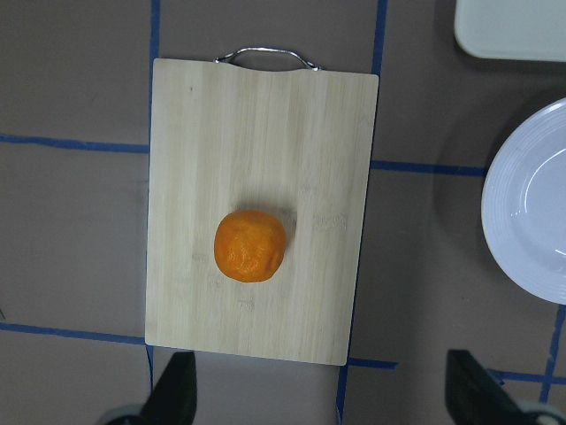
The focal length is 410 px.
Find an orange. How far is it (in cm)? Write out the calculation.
Pixel: (250, 239)
Edges: (250, 210), (250, 282)
Span in the image = 282 − 210 = 72 px
Actual span ≈ 6.8 cm
Distance from the camera = focal length × actual span ÷ span in the image = 410 × 6.8 ÷ 72 = 38.7 cm
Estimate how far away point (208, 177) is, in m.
0.427
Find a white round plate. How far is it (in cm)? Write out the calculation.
Pixel: (523, 198)
Edges: (523, 122), (523, 288)
Span in the image = 288 − 122 = 166 px
Actual span ≈ 16.4 cm
Distance from the camera = focal length × actual span ÷ span in the image = 410 × 16.4 ÷ 166 = 40.5 cm
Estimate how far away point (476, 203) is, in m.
0.428
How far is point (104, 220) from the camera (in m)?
0.450
